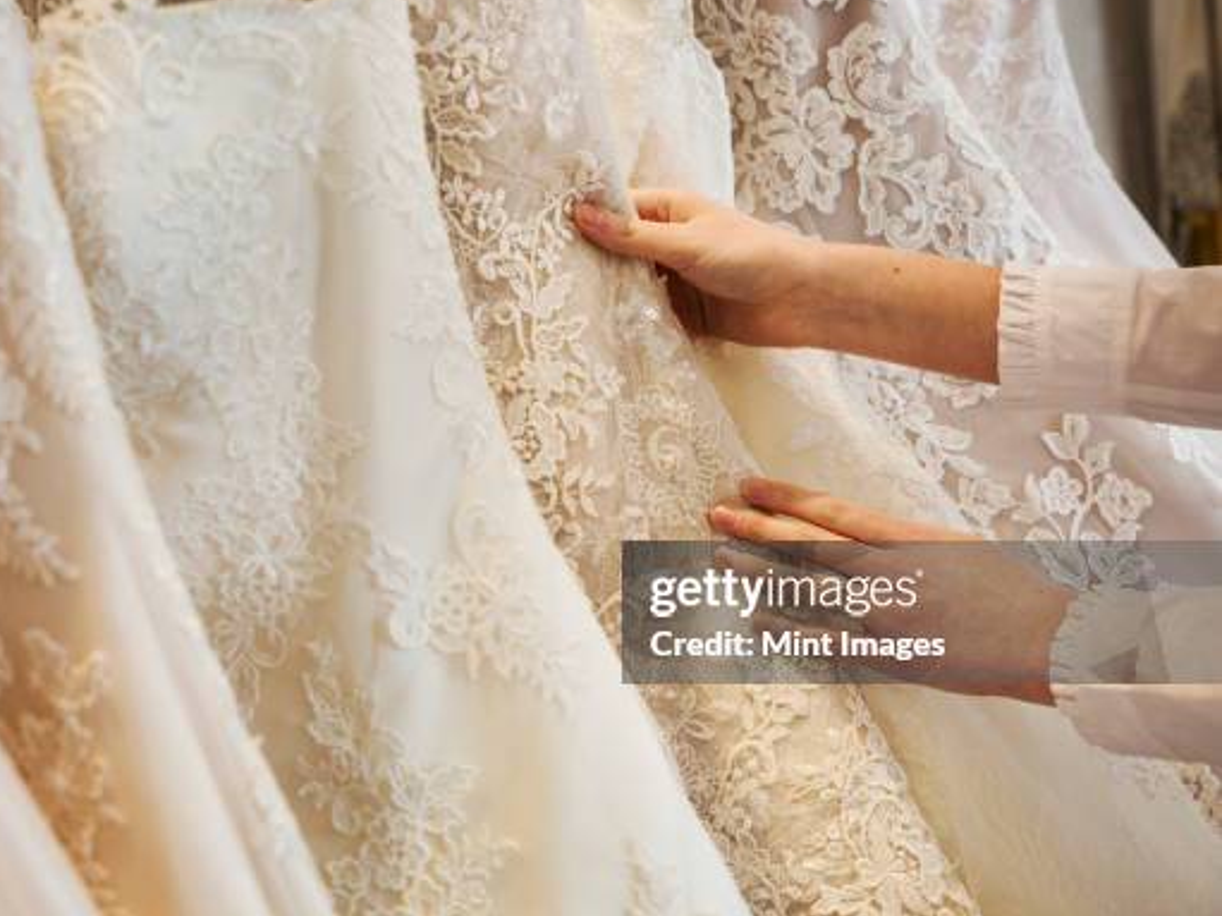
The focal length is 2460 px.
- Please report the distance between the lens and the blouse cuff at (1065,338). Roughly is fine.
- 1.27 m from the camera.
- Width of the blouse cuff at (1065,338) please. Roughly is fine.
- About 0.07 m across.
